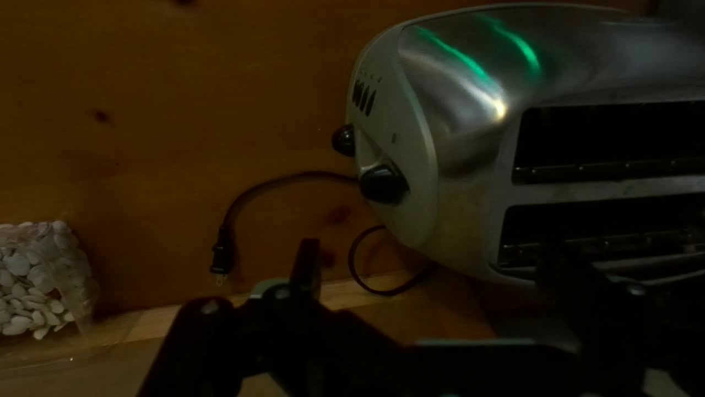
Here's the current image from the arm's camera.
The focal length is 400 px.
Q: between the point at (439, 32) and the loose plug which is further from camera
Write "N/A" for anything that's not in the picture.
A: The loose plug
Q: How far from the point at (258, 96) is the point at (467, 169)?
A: Roughly 21.0 cm
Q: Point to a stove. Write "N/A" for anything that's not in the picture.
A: N/A
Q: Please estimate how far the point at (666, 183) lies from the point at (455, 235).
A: Roughly 11.7 cm
